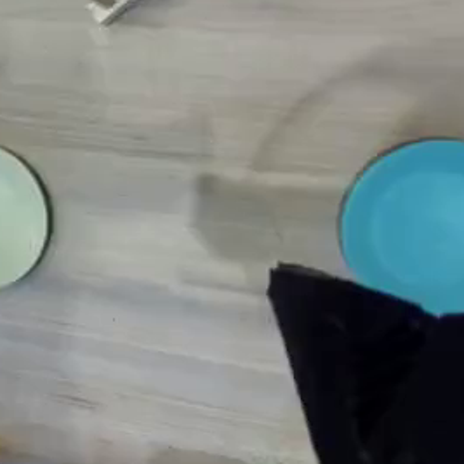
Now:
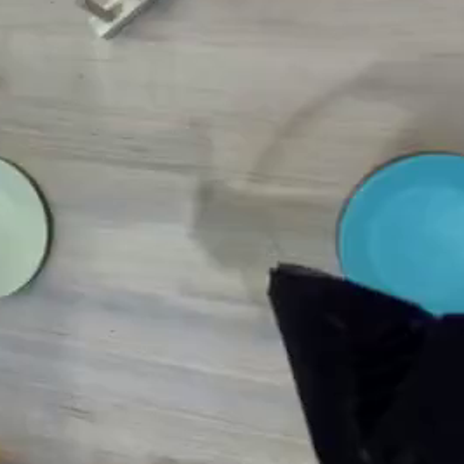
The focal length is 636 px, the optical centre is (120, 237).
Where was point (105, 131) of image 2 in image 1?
[105, 119]
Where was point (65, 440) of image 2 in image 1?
[67, 429]
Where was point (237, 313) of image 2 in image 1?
[239, 302]
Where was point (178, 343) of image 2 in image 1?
[179, 331]
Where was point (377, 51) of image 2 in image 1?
[380, 36]
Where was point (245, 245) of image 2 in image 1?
[247, 235]
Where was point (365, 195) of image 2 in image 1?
[368, 182]
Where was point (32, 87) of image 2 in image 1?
[31, 75]
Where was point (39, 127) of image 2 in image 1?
[38, 116]
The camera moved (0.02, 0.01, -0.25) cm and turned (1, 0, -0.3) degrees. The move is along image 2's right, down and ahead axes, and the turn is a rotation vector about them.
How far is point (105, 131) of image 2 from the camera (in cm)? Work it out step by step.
Match in image 1: (105, 119)
Lens distortion: small
With the camera's turn undone = (105, 119) rotated by (-1, 0, 0.3) degrees = (106, 130)
Shift in x = 106 - 105 = 1 px, too small to triangulate
Depth by eye ≈ 46.8 cm
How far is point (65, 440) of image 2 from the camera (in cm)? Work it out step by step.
Match in image 1: (67, 429)
Lens distortion: small
With the camera's turn undone = (67, 429) rotated by (-1, 0, 0.3) degrees = (66, 441)
Shift in x = 66 - 65 = 1 px, too small to triangulate
Depth by eye ≈ 51.9 cm
